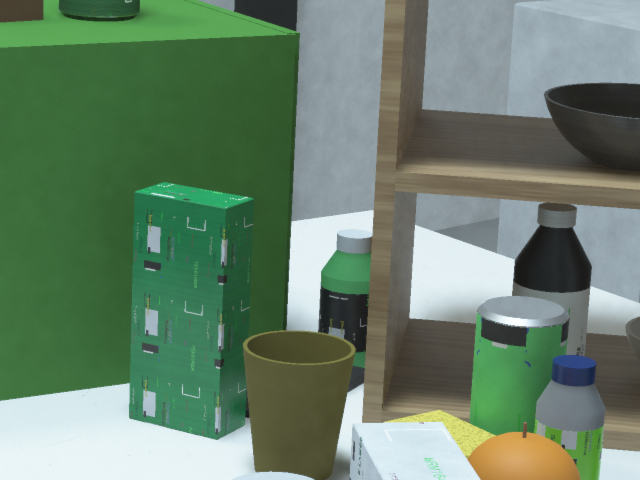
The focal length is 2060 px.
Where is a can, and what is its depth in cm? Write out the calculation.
Pixel: (514, 360)
Edges: (473, 363), (551, 368)
Apparent span = sqrt((551 - 473)^2 + (368 - 363)^2) = 78 px
Real span ≈ 5.7 cm
Depth = focal length * real span / apparent span = 2060 * 5.7 / 78 = 150.5 cm
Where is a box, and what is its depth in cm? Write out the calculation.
Pixel: (190, 308)
Edges: (184, 431), (194, 188)
Apparent span = sqrt((194 - 184)^2 + (431 - 188)^2) = 243 px
Real span ≈ 18.2 cm
Depth = focal length * real span / apparent span = 2060 * 18.2 / 243 = 154.3 cm
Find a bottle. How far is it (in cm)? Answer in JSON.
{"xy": [347, 291], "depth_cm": 169.6}
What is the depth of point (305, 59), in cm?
527.8
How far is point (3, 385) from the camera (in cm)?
159.6
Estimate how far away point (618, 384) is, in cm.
166.2
